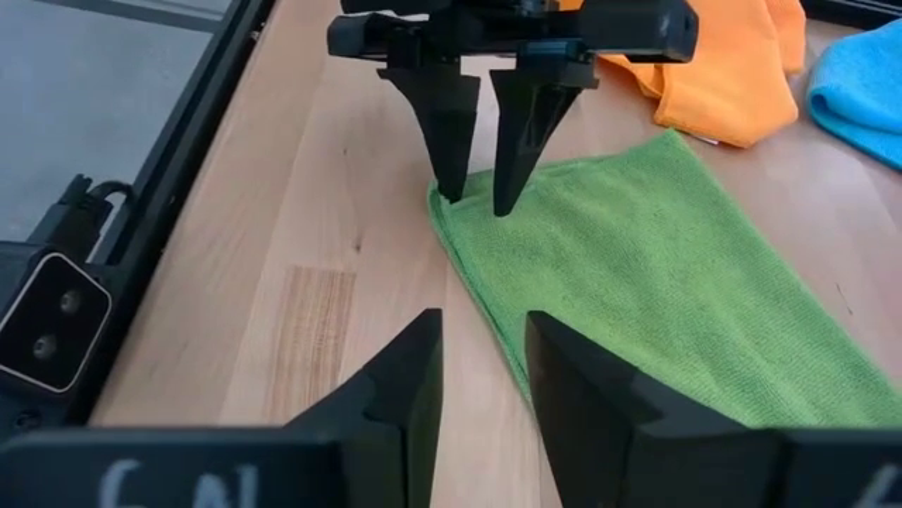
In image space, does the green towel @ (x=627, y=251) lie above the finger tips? Yes.
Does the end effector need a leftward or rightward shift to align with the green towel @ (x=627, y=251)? Right, that's it.
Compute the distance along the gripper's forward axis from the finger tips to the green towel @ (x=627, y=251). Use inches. Estimated 6.2 inches.
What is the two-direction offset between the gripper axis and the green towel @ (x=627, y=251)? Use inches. Shift 3.6 inches to the right and 1.5 inches down.
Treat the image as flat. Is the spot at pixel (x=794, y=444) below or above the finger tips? The spot at pixel (x=794, y=444) appears below the finger tips in the image.
